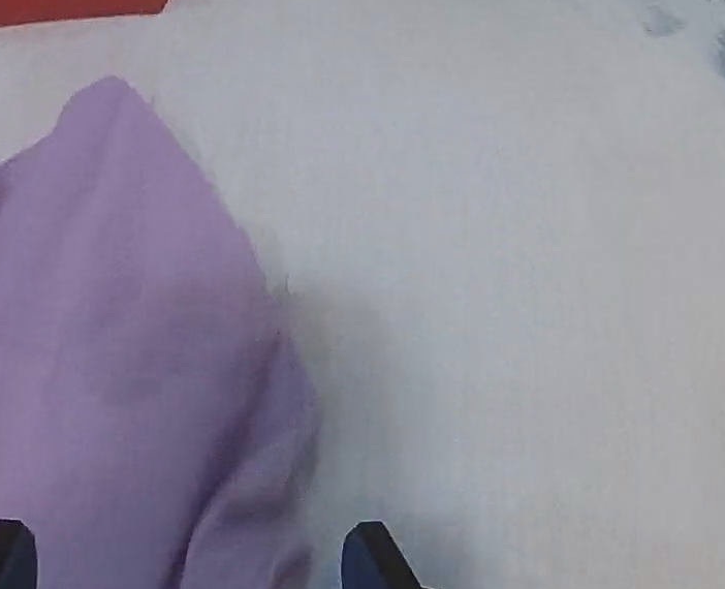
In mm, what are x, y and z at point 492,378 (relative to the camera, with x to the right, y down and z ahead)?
(45, 27, 211)

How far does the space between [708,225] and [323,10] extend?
22.3 centimetres

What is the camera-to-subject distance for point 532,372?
0.213 m

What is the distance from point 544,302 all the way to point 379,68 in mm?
141

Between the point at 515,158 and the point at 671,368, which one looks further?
the point at 515,158

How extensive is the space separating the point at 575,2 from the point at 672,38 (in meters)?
0.064

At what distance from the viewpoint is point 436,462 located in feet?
0.638

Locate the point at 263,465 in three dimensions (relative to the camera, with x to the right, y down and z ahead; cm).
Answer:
(-2.9, 5.3, 18.8)

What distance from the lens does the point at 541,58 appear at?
308 mm

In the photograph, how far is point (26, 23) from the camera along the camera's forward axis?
12.91 inches

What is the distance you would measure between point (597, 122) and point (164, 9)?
0.242 m

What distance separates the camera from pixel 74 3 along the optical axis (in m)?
0.318

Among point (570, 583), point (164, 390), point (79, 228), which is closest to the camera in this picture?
point (570, 583)

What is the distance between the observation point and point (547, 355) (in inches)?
8.53

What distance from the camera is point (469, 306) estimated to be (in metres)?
0.226

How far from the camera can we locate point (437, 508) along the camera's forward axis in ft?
0.611

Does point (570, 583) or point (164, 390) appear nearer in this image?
point (570, 583)

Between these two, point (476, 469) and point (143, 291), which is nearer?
point (476, 469)

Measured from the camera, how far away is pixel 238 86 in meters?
0.289

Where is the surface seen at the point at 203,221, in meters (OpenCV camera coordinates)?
(-0.061, -0.029, 0.242)

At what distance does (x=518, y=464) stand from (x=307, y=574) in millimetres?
75

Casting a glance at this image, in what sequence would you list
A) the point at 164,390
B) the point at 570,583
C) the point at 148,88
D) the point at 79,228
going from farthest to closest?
the point at 148,88, the point at 79,228, the point at 164,390, the point at 570,583

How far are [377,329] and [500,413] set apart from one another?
51mm
